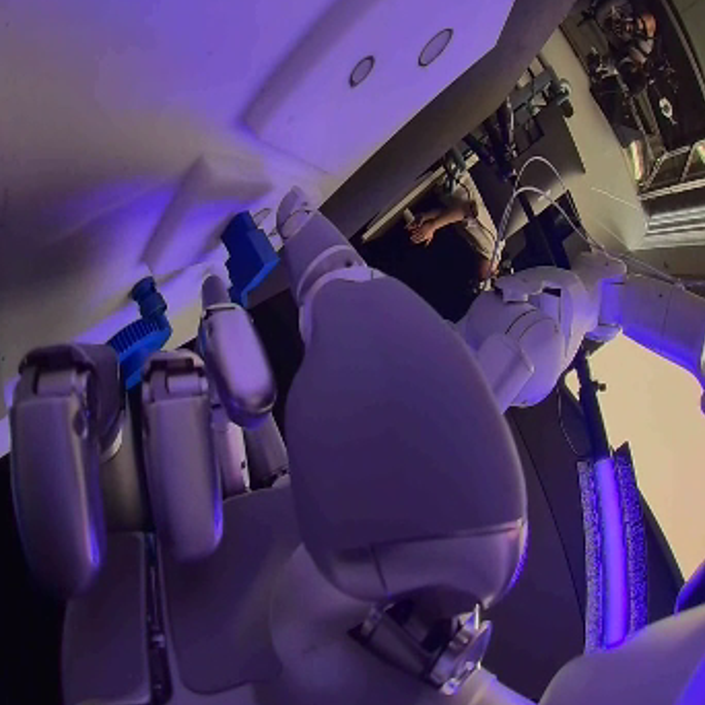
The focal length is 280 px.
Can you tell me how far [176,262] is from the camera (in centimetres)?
11.1

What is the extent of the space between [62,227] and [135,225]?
31 mm

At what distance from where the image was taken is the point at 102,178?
5.0 centimetres

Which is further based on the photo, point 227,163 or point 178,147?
point 227,163

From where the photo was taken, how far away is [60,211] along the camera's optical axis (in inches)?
1.74

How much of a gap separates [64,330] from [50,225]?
0.064 meters

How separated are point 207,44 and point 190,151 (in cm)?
3.4

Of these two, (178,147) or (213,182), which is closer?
(178,147)

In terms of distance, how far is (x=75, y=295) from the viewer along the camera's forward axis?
0.074m

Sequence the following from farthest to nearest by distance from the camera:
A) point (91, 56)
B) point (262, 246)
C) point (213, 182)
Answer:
point (262, 246) > point (213, 182) > point (91, 56)

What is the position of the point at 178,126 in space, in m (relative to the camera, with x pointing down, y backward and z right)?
(-0.054, -0.060, -0.050)

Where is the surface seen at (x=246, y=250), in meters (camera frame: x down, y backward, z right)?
(-0.038, -0.119, -0.049)

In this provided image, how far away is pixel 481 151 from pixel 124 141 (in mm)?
829

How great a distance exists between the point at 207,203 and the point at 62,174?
58 millimetres

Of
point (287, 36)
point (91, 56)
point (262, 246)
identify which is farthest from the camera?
point (262, 246)

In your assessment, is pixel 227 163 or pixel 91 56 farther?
pixel 227 163

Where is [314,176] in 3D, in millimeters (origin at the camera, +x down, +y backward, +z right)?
(-90, -163, -22)

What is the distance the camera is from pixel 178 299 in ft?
0.567

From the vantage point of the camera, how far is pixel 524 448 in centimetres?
179.1

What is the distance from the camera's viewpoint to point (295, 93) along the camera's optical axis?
0.254 ft

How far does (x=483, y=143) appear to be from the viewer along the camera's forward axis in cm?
65.3

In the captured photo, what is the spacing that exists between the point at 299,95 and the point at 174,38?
0.164 feet

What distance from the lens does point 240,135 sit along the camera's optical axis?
0.083m
